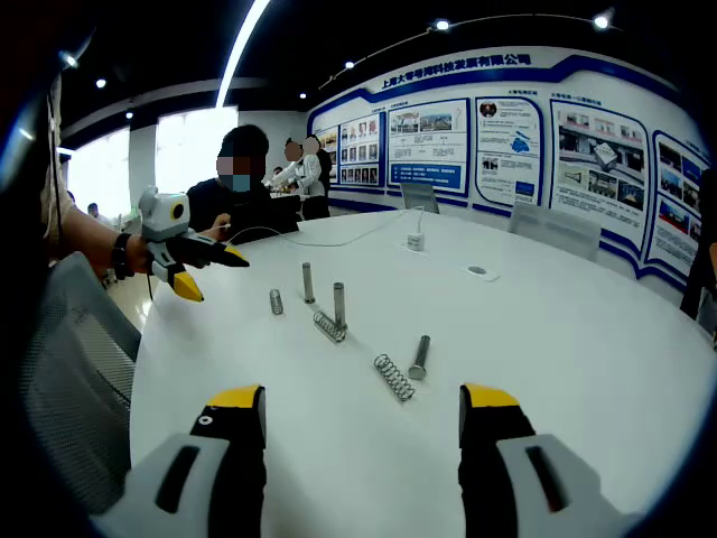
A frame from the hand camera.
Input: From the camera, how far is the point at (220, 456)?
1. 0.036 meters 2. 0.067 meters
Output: 2
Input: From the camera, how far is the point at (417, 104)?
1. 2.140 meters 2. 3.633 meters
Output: 1
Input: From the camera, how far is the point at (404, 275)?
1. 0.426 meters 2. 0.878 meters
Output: 1
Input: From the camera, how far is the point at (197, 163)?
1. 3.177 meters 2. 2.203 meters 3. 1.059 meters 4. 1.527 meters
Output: 1
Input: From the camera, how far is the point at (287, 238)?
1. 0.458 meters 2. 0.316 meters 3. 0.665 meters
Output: 3
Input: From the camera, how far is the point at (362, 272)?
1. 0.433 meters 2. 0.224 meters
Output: 1
